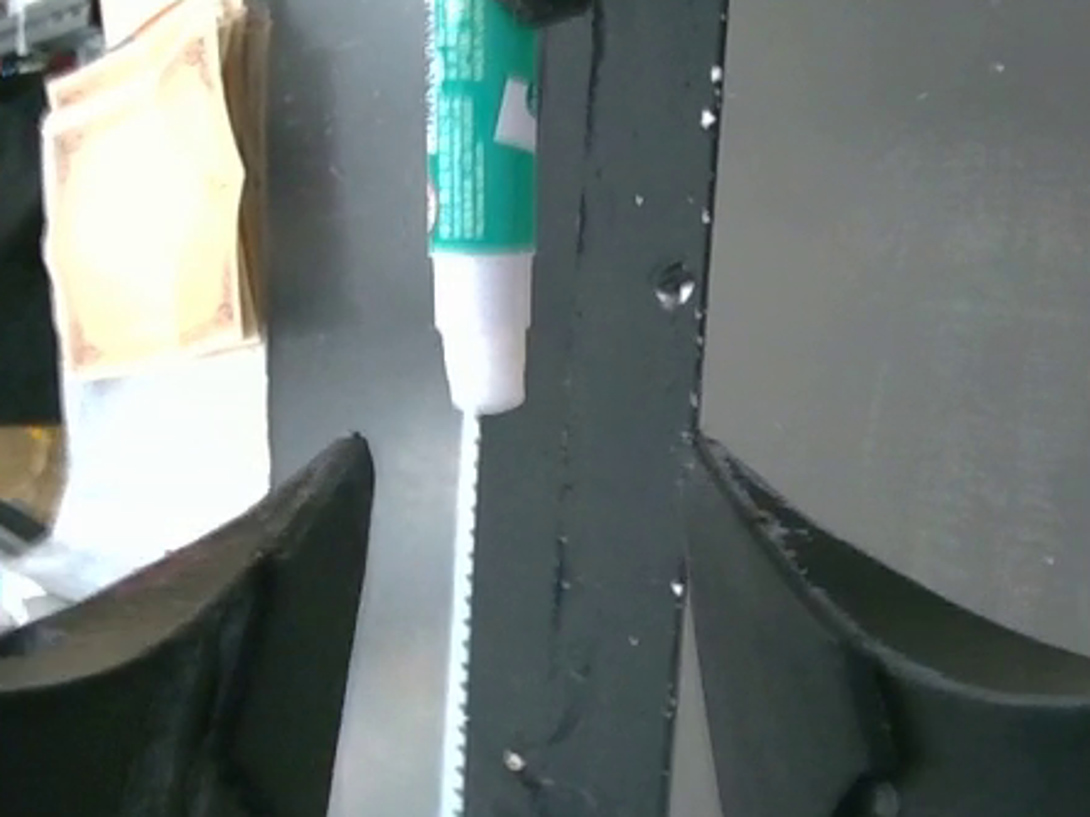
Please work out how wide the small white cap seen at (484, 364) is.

roughly 1.4 cm

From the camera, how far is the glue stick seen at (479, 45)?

roughly 15.8 cm

